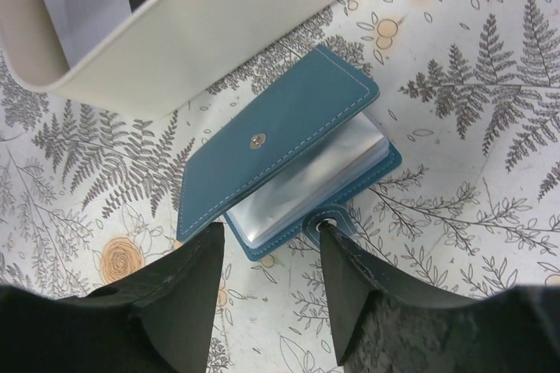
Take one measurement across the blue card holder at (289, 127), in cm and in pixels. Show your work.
Physical size ≈ 7.2 cm
Edge pixels: (236, 117), (327, 218)
Apparent size = sqrt((327 - 236)^2 + (218 - 117)^2) = 136 px
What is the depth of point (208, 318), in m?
0.117
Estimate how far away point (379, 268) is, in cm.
9.3
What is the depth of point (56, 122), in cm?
26.7
